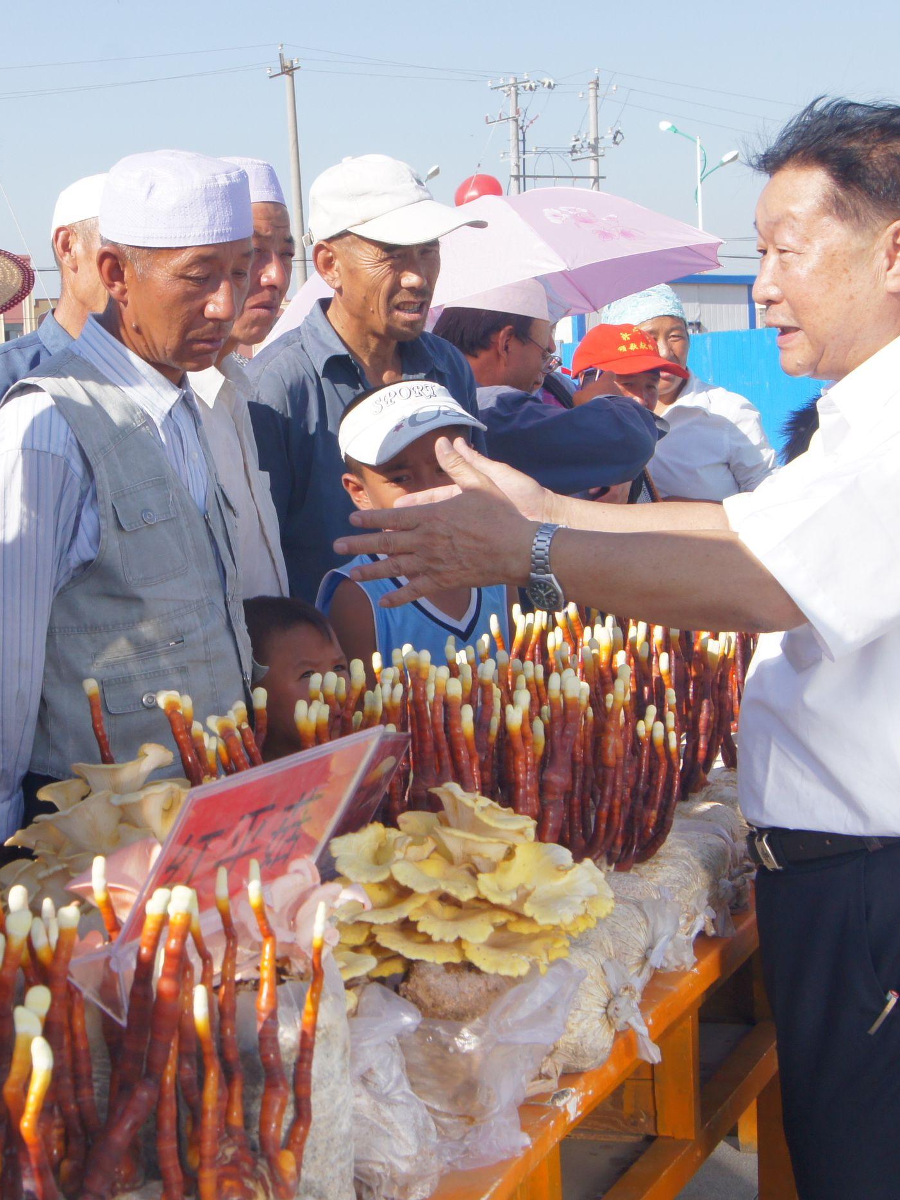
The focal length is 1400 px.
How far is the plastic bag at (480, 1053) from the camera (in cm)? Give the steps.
Edge pixels: (401, 1049), (584, 975)
Physical span ≈ 20.5 cm
Span in the image = √((584 - 401)² + (1049 - 975)²) = 197 px
Distance = focal length × physical span / span in the image = 1400 × 20.5 / 197 = 145.7 cm
